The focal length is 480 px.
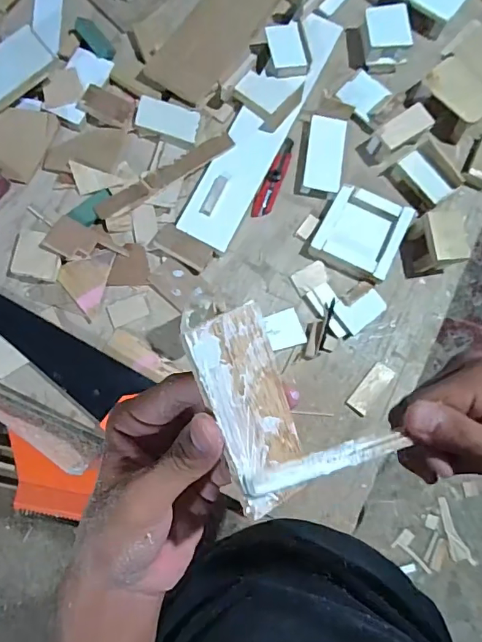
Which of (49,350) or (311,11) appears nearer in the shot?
(49,350)

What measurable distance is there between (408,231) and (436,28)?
15.90 inches

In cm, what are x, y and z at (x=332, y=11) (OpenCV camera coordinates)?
(16.9, -57.9, 99.3)

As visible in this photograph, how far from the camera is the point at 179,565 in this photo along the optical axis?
0.256 m

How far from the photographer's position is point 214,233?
859 millimetres

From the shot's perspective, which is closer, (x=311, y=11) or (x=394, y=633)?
(x=394, y=633)

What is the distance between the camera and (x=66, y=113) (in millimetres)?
893

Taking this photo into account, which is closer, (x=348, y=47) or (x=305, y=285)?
(x=305, y=285)

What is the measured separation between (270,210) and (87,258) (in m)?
0.331

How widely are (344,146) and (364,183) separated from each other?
0.074m

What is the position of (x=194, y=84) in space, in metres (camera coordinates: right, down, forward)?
(-0.088, -0.423, 0.922)

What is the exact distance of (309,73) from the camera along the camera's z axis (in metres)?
0.933

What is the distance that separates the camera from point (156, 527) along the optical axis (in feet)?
0.713

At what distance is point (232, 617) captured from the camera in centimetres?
37.2

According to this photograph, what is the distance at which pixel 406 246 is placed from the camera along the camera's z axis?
2.881ft

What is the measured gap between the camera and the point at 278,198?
0.892 metres

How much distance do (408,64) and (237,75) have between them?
0.327 m

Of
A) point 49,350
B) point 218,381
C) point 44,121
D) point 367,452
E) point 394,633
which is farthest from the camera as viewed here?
point 44,121

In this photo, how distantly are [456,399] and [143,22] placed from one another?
962mm

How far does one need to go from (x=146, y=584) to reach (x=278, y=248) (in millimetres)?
695

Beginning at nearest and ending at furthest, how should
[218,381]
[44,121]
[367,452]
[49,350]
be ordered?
[218,381] → [367,452] → [49,350] → [44,121]

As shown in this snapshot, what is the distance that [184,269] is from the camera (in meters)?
0.848

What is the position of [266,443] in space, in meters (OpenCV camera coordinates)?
(0.011, 0.057, 0.217)
